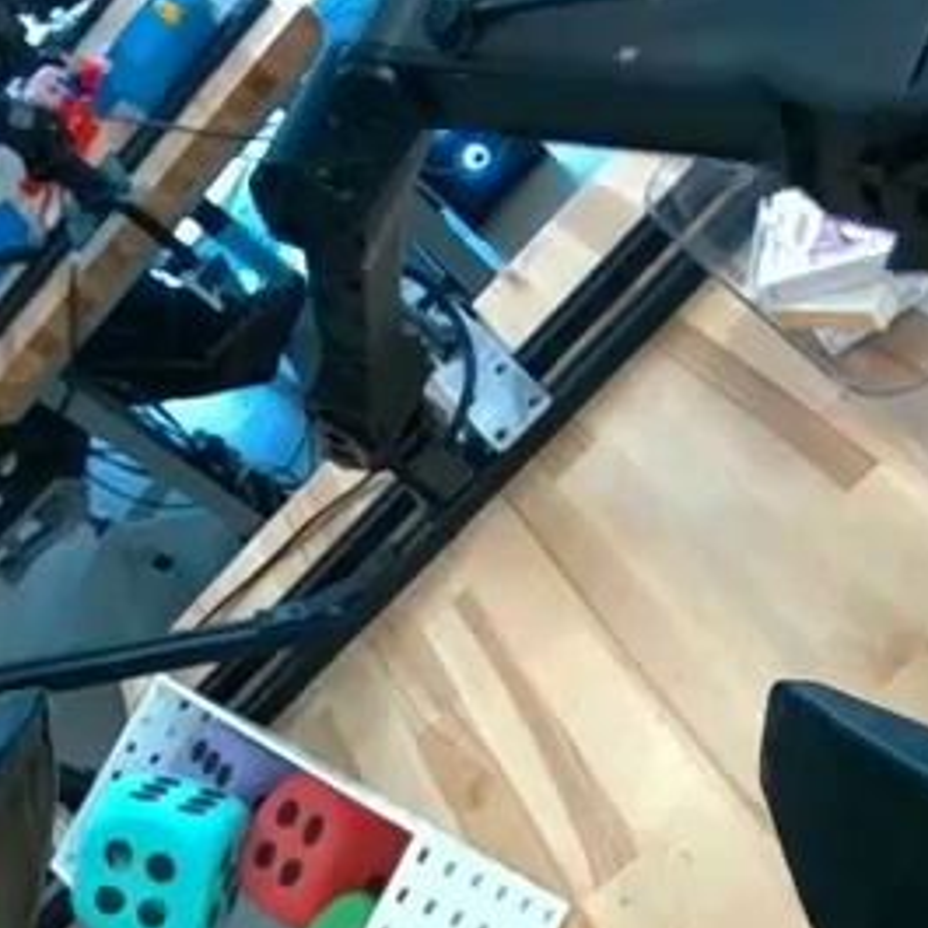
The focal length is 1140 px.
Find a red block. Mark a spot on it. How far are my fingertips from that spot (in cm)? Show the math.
Where the fingertips would meet: at (434, 756), depth ≈ 10.9 cm
Red block: at (320, 849), depth ≈ 60.3 cm
Ahead = object depth − fingertip depth = 60.3 − 10.9 = 49.4 cm
Right of the fingertips ≈ -1.2 cm
Down from the fingertips ≈ 13.3 cm
Total distance = √(ahead² + right² + down²) = √(49.4² + (-1.2)² + 13.3²) = 51.2 cm
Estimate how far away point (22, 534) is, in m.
2.062
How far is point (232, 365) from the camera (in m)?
1.889
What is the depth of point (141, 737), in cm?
72.9
